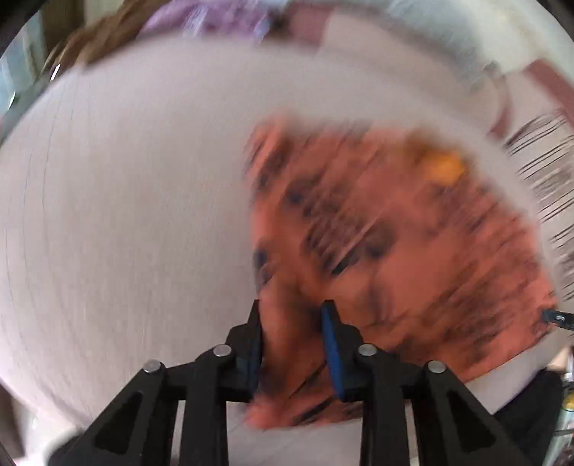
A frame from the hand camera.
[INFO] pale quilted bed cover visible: True
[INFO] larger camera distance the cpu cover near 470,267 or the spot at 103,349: No cpu cover visible
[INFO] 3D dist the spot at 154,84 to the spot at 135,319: 0.308 m
